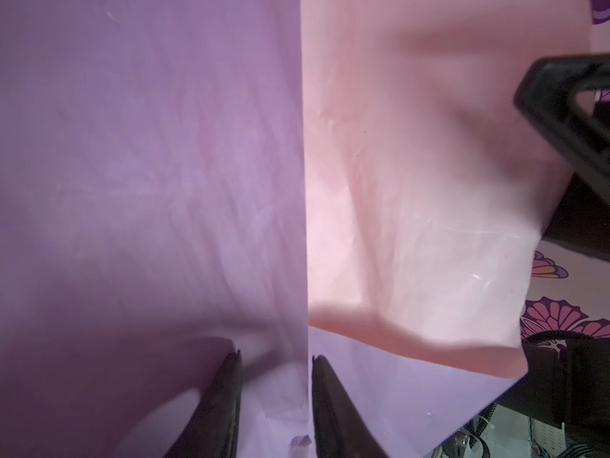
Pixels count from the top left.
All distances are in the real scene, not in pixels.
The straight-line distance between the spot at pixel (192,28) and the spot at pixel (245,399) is 12.4 cm.
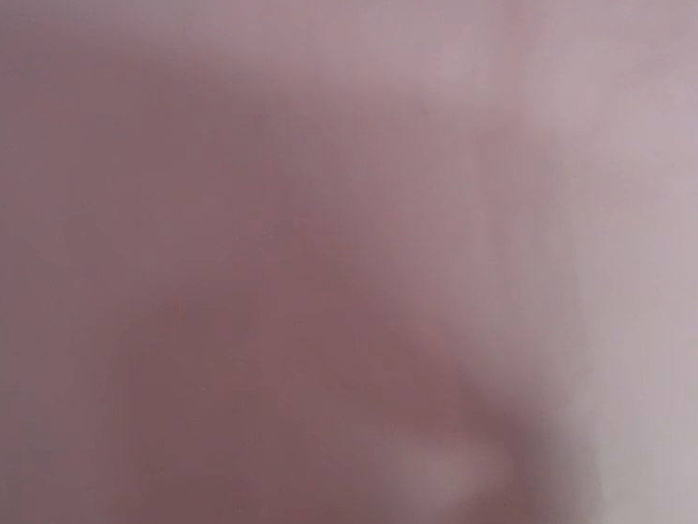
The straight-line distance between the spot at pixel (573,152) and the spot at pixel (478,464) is 5.2 cm.
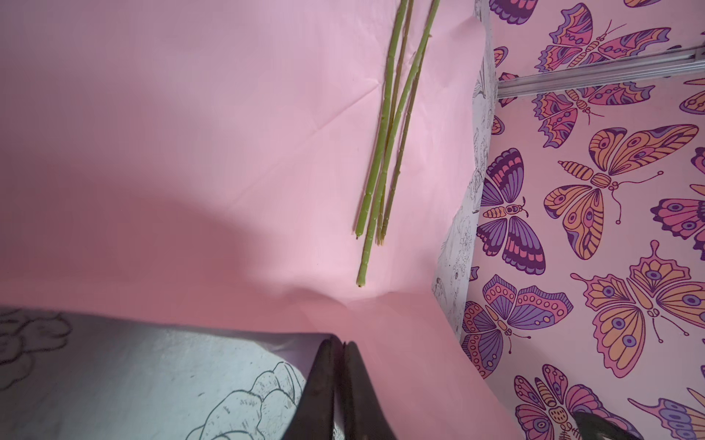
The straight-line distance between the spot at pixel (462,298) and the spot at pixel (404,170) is 49.0 cm.
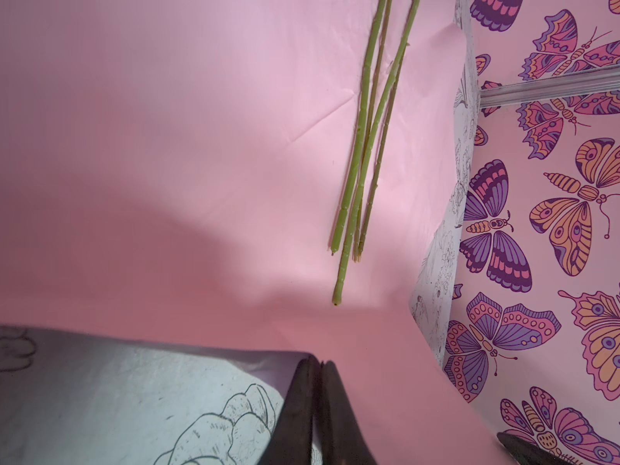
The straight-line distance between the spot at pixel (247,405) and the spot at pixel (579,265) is 76.0 cm.
